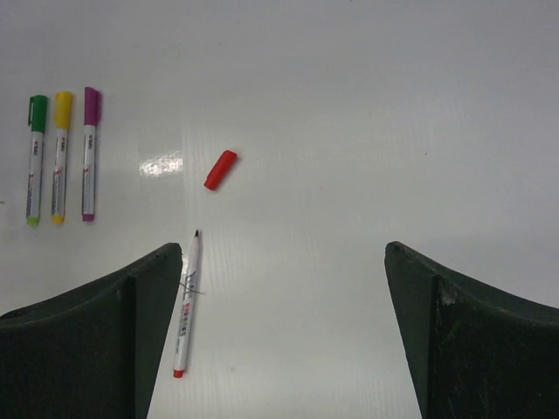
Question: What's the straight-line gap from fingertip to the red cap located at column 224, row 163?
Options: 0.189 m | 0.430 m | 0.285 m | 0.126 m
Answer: 0.189 m

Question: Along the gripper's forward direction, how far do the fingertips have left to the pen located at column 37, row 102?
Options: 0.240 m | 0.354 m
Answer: 0.240 m

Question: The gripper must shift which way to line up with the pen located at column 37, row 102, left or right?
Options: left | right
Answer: left

